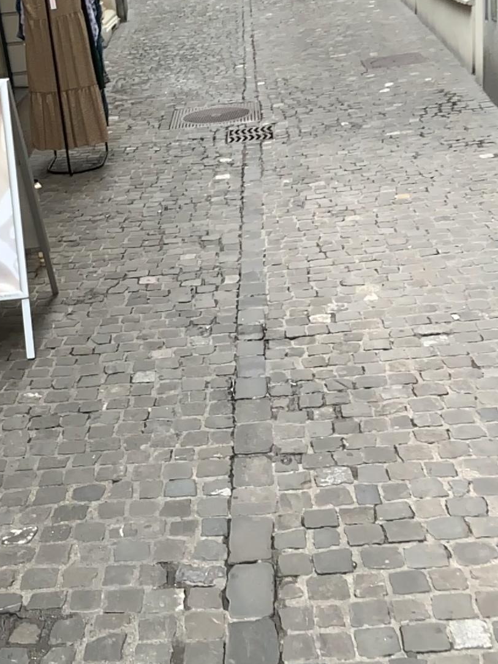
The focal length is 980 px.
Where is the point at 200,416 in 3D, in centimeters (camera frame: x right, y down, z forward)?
(-17, 29, 339)

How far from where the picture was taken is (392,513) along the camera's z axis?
2.74 metres

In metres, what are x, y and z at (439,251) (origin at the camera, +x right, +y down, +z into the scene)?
(0.90, -0.38, 4.70)

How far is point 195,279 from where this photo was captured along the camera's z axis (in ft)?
15.3

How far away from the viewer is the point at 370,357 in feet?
12.1

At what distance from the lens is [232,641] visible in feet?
7.63

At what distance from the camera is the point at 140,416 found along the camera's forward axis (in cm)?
343

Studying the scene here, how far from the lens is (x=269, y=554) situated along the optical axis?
8.62 feet

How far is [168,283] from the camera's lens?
15.3ft

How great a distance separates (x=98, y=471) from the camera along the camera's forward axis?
10.2ft

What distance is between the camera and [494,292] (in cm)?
418
